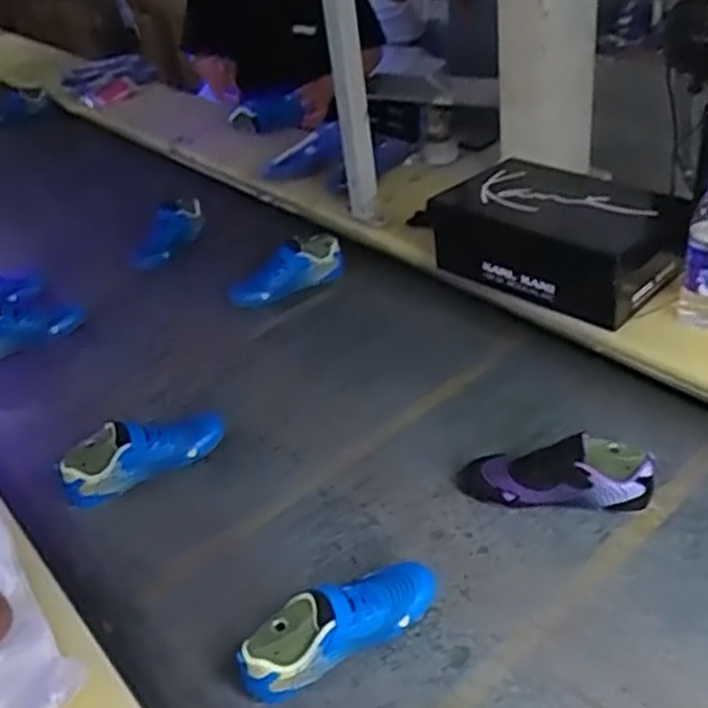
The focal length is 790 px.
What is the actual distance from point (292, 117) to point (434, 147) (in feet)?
1.371

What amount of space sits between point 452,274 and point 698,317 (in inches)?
15.63

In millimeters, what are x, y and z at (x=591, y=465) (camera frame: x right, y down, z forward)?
(282, 132, 929)

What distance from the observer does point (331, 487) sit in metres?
1.013

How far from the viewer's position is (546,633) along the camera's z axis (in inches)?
32.24

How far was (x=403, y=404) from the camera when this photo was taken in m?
1.172

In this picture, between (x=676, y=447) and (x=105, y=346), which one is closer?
(x=676, y=447)

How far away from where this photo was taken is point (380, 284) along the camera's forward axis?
4.740 feet

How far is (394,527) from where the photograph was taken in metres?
0.966

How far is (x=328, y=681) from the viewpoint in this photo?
0.804m

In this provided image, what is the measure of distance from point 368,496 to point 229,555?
0.606ft

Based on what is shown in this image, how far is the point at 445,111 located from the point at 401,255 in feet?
2.190

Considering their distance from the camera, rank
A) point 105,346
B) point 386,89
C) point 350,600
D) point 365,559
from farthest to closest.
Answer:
1. point 386,89
2. point 105,346
3. point 365,559
4. point 350,600

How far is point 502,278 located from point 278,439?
0.458 meters

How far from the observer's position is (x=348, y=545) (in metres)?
0.953

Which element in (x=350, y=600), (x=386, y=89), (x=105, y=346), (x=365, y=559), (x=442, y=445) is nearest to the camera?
(x=350, y=600)

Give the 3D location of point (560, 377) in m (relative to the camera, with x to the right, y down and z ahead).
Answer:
(0.305, 0.035, 1.156)

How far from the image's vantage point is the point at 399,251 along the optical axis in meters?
1.492

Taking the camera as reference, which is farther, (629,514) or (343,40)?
(343,40)

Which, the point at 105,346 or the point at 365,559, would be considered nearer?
the point at 365,559

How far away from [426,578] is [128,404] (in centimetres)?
60.5

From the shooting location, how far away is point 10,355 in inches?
53.33

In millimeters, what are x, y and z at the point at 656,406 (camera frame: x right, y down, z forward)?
(421, 72, 1086)
